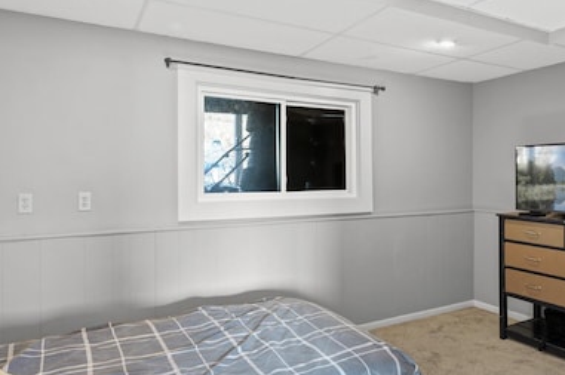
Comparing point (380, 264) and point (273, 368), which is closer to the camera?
point (273, 368)

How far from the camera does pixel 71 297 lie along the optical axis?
9.07 feet

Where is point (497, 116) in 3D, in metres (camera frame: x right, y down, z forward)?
(2.05, -0.68, 4.07)

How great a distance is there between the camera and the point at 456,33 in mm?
2789

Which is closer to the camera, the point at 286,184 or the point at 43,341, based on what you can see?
the point at 43,341

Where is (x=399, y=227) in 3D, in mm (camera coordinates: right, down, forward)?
(1051, 353, 3895)

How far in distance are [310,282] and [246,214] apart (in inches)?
29.7

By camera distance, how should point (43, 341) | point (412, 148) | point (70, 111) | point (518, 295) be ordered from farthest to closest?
point (412, 148), point (518, 295), point (70, 111), point (43, 341)

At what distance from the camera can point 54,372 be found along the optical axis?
1990 millimetres

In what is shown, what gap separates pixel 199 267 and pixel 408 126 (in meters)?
2.21

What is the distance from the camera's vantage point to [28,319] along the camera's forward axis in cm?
266

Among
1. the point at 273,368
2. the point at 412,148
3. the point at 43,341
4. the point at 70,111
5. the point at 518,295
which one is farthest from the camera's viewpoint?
the point at 412,148

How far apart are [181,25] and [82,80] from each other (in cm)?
68

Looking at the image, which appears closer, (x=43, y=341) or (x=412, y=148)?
(x=43, y=341)

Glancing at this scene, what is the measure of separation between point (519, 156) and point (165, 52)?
2815 millimetres

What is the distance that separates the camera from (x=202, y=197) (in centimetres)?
318

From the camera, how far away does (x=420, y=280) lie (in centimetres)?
400

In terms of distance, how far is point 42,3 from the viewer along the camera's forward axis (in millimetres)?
2485

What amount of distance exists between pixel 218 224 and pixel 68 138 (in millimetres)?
1070

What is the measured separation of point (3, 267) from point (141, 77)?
1.35 meters

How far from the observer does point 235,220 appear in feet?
10.7

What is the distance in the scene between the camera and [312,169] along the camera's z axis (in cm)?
366

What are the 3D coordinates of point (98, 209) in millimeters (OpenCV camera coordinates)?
(-1116, 134, 2856)
